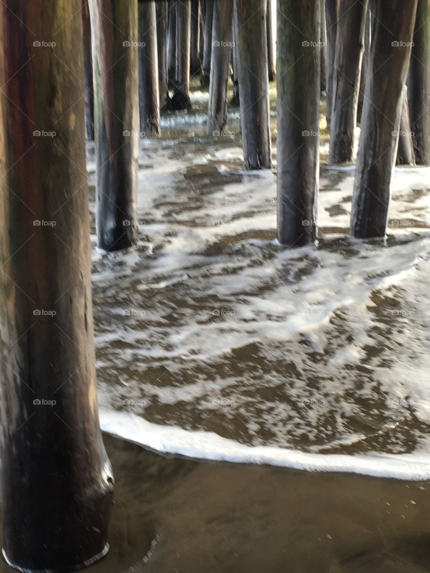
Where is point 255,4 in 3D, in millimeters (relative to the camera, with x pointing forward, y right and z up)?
(5641, 337, 2323)

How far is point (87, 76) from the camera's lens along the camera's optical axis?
7.46 meters

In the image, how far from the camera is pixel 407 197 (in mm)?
6195

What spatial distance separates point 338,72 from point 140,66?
2578 millimetres

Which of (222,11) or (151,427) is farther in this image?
(222,11)

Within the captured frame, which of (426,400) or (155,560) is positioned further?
(426,400)

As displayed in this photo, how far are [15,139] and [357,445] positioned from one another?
1.66 m

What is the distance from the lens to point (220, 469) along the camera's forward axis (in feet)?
7.72

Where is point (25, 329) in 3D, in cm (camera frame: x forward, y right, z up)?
(163, -45, -10)

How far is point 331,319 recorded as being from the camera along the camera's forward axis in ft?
12.4

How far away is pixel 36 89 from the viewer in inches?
59.4

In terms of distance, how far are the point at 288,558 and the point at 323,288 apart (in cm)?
245

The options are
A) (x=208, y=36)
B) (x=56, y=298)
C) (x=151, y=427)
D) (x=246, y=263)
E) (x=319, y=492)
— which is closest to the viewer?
(x=56, y=298)

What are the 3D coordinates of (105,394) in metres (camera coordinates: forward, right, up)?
(2.93, -0.47, -0.46)

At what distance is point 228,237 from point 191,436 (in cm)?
282

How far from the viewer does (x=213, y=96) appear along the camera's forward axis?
26.6 ft

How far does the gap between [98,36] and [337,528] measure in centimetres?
335

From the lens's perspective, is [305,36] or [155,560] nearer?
[155,560]

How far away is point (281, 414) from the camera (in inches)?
109

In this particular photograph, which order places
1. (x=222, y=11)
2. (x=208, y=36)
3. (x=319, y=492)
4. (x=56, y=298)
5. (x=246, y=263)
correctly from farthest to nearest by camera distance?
1. (x=208, y=36)
2. (x=222, y=11)
3. (x=246, y=263)
4. (x=319, y=492)
5. (x=56, y=298)

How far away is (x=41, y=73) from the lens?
1501 mm

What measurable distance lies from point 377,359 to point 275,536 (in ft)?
4.76

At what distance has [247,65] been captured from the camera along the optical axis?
5.88m
